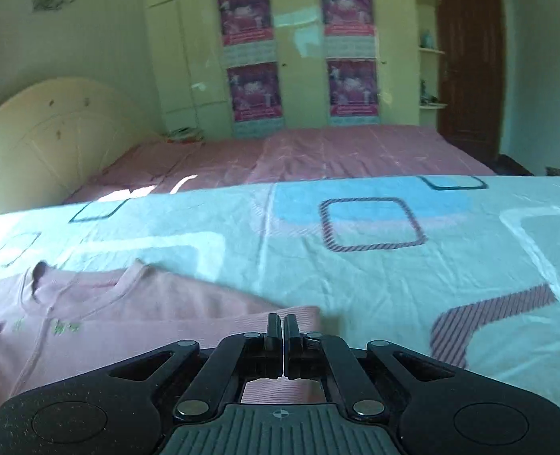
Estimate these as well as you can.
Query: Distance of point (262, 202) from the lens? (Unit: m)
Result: 0.381 m.
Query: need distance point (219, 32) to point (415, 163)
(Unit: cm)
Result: 177.9 cm.
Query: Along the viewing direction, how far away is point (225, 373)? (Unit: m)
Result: 0.070 m.
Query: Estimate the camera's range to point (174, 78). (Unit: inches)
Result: 82.5 in.
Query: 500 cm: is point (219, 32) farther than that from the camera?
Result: No.
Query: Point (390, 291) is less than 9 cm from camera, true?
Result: No.
